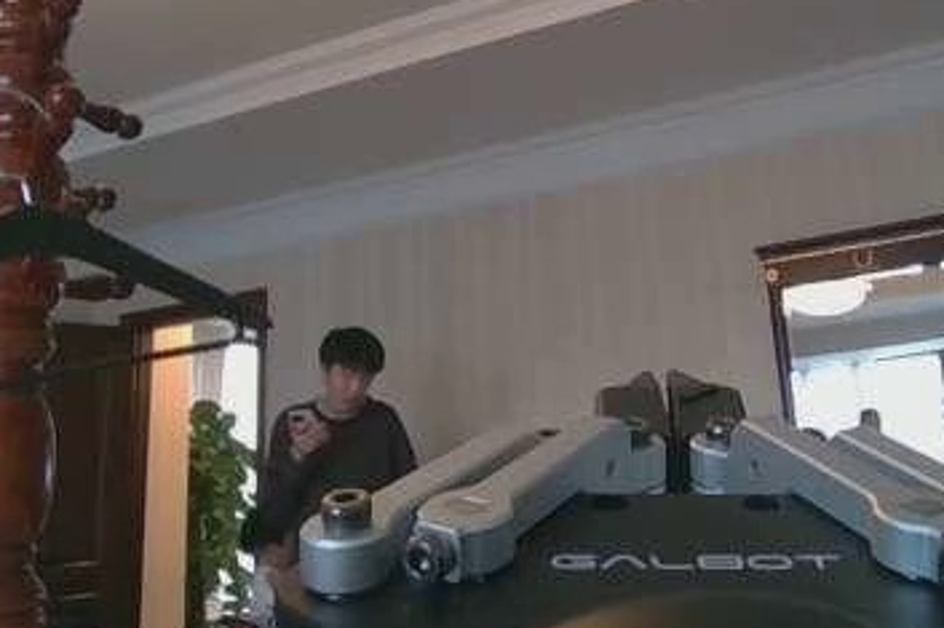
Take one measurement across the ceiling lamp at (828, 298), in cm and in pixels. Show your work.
Real size ≈ 28.6 cm
Opposite edges: (785, 303), (867, 294)
Apparent size = sqrt((867 - 785)^2 + (303 - 294)^2) = 82 px
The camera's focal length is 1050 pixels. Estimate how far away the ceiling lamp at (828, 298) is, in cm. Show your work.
Depth = focal length * real size / apparent size = 1050 * 28.6 / 82 = 366.2 cm
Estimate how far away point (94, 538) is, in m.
4.762
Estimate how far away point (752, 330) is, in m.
3.776
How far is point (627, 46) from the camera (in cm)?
348.0
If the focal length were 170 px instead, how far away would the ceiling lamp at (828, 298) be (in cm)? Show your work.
Depth = focal length * real size / apparent size = 170 * 28.6 / 82 = 59.3 cm
